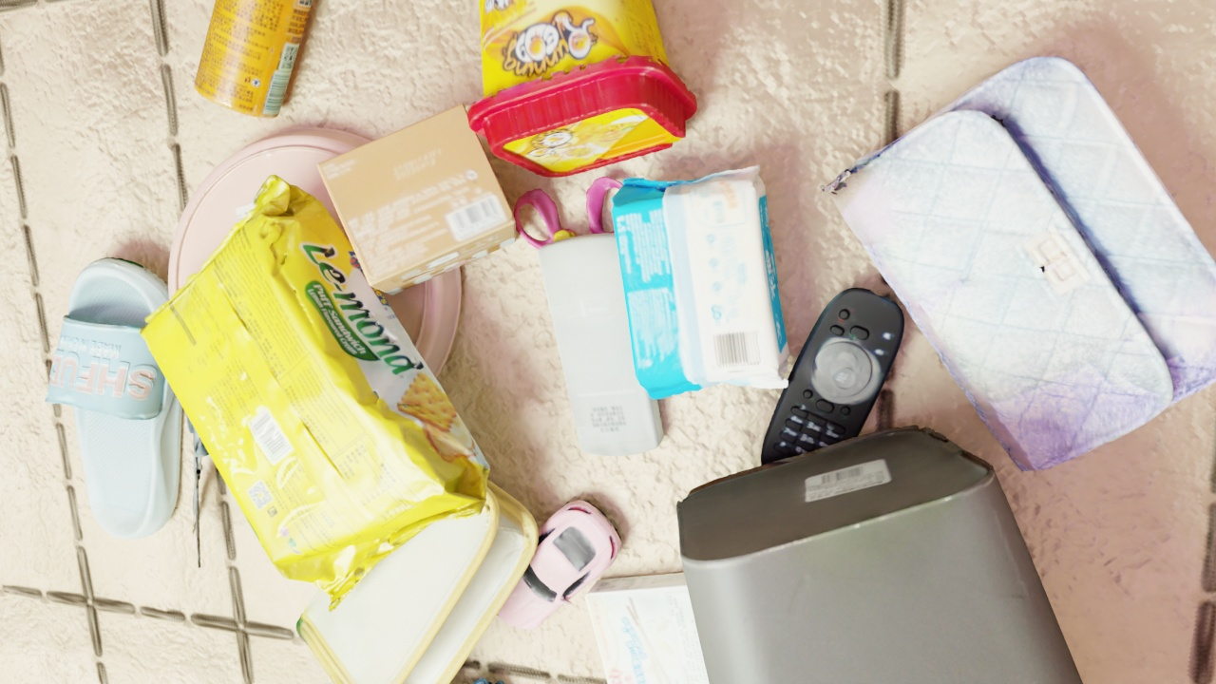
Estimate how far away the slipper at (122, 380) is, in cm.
70.8
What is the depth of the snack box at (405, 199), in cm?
54.4
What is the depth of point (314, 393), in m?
0.529
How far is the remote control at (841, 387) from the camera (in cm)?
53.3
